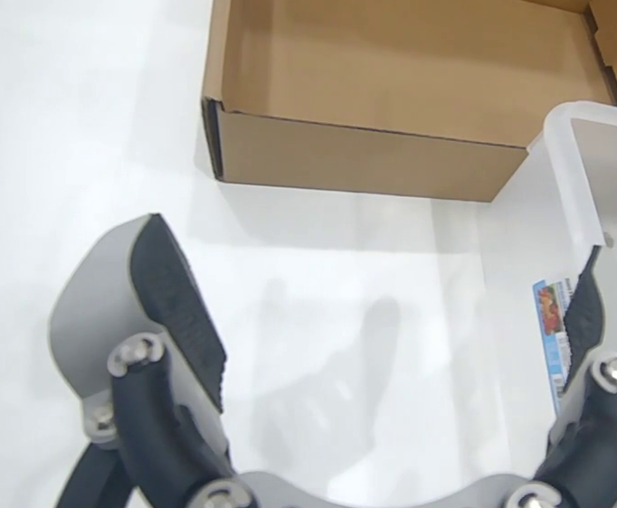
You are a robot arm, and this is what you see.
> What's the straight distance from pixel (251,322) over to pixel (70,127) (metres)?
0.141
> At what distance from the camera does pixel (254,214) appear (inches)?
9.1
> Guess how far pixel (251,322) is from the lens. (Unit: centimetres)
21.3
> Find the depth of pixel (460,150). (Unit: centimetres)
20.5
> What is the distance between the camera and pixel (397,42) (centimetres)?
28.8
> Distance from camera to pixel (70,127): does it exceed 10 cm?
Yes.
